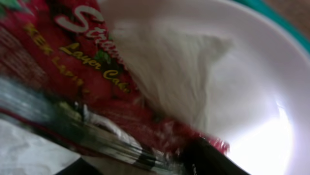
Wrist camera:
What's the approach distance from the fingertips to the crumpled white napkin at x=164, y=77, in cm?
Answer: 1.5
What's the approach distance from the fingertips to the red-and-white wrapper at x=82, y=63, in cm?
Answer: 1.4
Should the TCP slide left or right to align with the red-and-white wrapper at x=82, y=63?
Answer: left
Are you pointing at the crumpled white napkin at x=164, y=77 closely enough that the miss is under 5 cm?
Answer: Yes.
